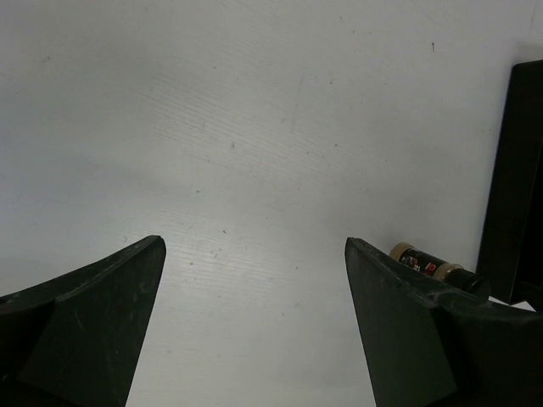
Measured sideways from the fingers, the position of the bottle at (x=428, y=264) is 18.5 cm to the right.
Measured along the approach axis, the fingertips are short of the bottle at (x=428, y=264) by 10.2 cm.
